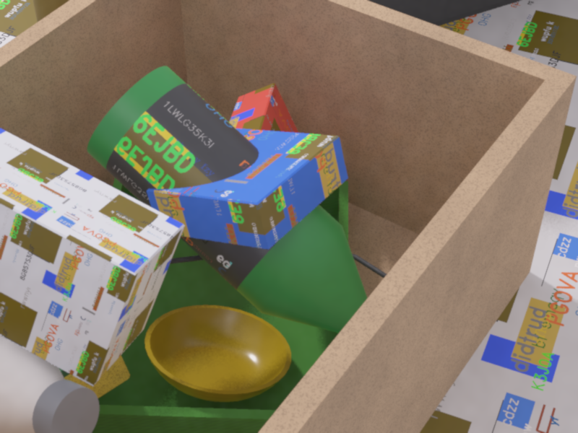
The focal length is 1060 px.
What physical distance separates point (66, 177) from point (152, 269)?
65 mm

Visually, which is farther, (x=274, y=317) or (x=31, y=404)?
(x=274, y=317)

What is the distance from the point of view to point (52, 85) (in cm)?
67.1

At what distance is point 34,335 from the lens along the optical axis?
504 millimetres

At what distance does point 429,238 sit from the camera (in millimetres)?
524

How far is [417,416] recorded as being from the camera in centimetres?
62.1

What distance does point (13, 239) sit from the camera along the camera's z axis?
1.595 feet

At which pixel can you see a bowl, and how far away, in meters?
[217,352], 0.674 meters

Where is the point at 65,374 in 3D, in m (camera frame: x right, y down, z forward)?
(-0.123, 0.087, 0.582)

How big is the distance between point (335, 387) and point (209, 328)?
0.755ft

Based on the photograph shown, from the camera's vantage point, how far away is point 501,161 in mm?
565

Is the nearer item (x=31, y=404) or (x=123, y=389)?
(x=31, y=404)

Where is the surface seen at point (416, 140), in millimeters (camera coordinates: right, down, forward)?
(85, -51, 704)

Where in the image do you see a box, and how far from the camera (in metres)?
[259, 190], 0.550 metres

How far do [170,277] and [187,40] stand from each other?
17.9cm

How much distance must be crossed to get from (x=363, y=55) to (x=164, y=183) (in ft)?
0.595

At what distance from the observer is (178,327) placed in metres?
0.672

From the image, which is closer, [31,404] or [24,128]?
[31,404]

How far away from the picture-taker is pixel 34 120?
67.0 cm
